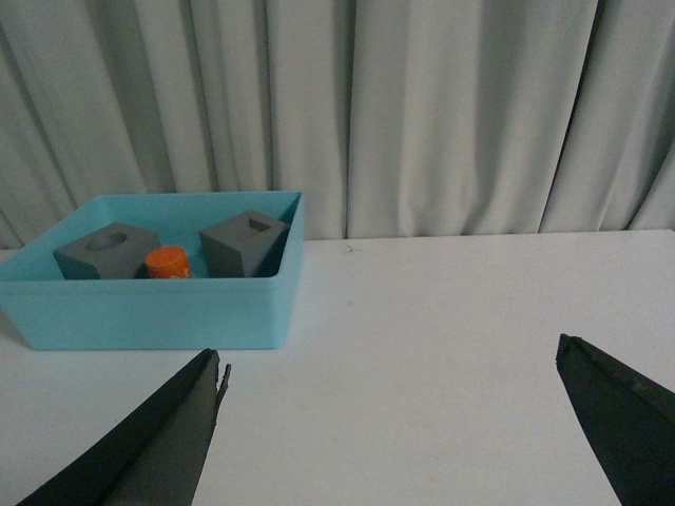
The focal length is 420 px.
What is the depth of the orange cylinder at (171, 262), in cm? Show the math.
True span ≈ 4.8 cm
Endpoints: (146, 262), (188, 262)
Apparent span = 188 - 146 = 42 px
Depth = focal length × true span / apparent span = 420 × 4.8 / 42 = 48.0 cm
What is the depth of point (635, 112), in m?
0.579
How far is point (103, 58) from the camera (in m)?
0.550
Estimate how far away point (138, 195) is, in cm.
63.5
